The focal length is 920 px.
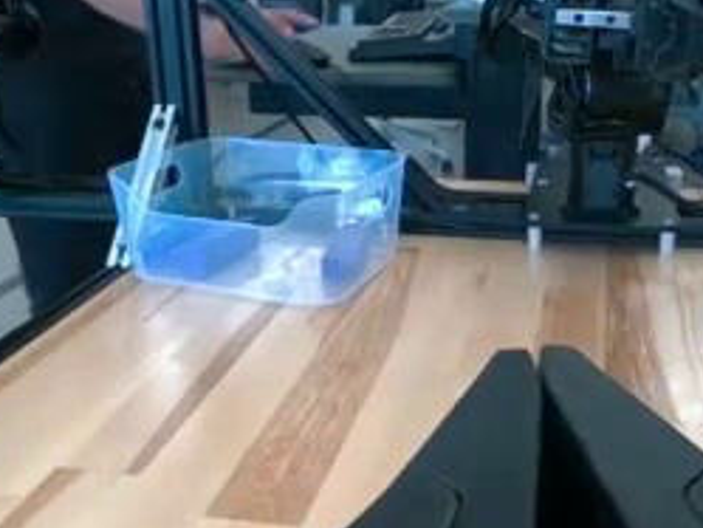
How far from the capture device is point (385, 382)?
0.539 metres

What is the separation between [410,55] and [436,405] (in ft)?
2.796

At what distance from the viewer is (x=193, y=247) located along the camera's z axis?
2.278 feet

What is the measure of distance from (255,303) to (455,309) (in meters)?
0.142

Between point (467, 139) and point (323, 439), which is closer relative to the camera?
point (323, 439)

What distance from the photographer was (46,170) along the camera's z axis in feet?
3.199

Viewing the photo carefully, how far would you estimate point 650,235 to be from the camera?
0.726m

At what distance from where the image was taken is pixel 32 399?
54.2cm

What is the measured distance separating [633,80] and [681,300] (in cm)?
17.6

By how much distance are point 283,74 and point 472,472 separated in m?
0.721

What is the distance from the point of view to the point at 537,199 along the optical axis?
2.564 ft

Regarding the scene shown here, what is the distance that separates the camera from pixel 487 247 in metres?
0.749

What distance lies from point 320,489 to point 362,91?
33.16 inches

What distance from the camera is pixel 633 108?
0.700 m

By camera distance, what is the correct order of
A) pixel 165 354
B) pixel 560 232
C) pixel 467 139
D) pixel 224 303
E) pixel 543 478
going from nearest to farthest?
pixel 543 478, pixel 165 354, pixel 224 303, pixel 560 232, pixel 467 139

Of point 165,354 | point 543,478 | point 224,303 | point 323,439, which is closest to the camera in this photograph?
point 543,478

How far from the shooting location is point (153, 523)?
424mm

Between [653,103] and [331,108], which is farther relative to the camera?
[331,108]

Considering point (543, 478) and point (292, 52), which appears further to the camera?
point (292, 52)

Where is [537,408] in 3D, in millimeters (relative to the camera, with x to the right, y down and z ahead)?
(18, 14, 87)

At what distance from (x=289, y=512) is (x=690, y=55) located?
0.340 metres

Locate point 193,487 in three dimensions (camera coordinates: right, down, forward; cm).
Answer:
(-7.4, 10.6, 45.1)

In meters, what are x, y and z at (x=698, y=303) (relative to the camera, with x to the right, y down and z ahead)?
(0.242, 0.028, 0.621)
